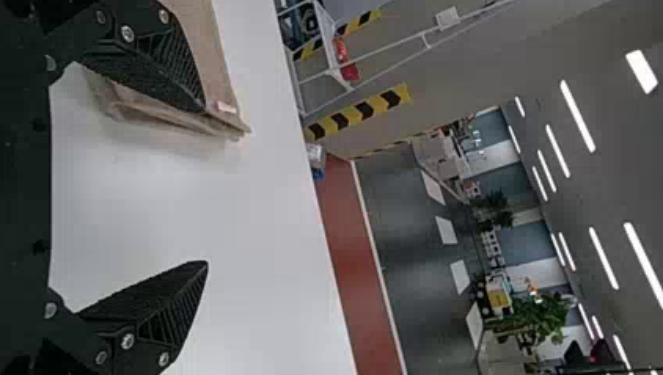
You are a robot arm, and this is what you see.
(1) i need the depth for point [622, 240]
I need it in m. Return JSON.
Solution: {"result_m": 5.43}
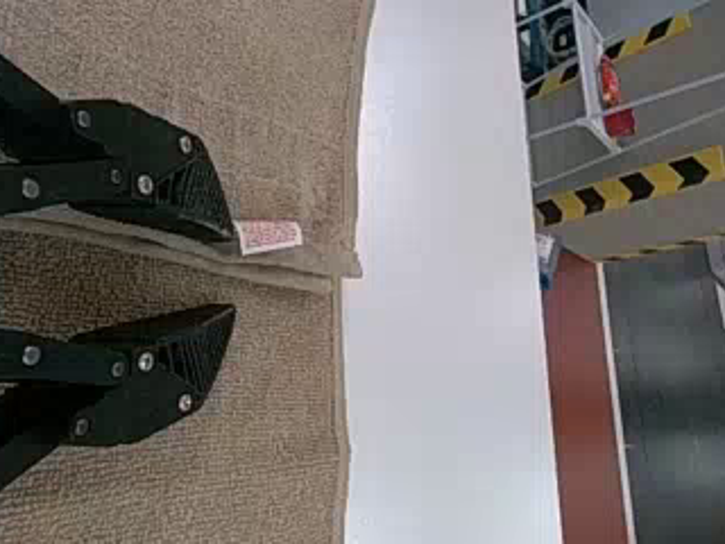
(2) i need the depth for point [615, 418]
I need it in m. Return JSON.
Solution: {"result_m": 2.58}
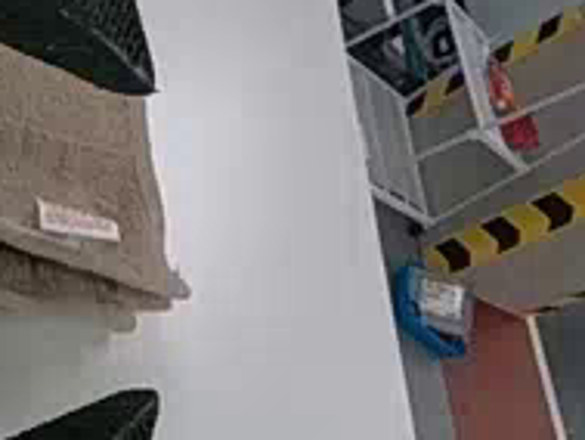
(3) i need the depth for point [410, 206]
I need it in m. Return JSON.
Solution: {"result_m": 2.20}
